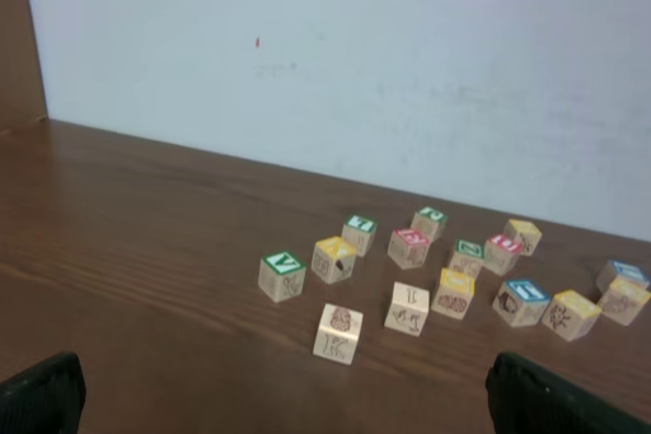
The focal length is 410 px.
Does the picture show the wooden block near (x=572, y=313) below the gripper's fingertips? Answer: no
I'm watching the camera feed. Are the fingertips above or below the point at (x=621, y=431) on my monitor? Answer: above
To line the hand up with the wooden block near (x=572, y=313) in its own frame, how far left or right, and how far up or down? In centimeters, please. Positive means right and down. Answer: (+25.5, +15.3)
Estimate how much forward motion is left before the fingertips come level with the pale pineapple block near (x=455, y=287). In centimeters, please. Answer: 23.7
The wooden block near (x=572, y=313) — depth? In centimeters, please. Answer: 35.9
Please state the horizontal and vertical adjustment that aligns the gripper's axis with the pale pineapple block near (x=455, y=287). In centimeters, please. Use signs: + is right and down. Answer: (+15.4, +13.5)
